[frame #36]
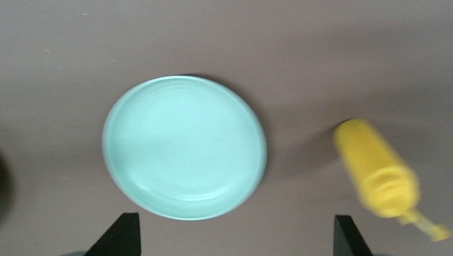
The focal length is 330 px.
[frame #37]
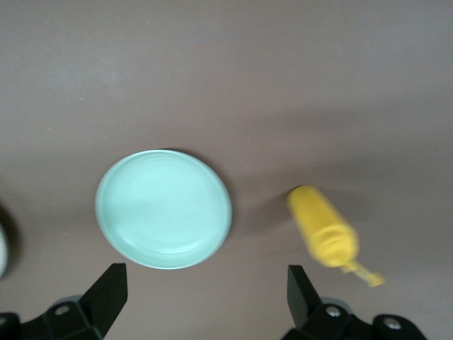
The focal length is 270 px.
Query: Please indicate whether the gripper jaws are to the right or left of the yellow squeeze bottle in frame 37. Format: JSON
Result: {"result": "left"}
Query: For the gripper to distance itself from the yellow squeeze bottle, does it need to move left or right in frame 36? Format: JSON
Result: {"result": "left"}
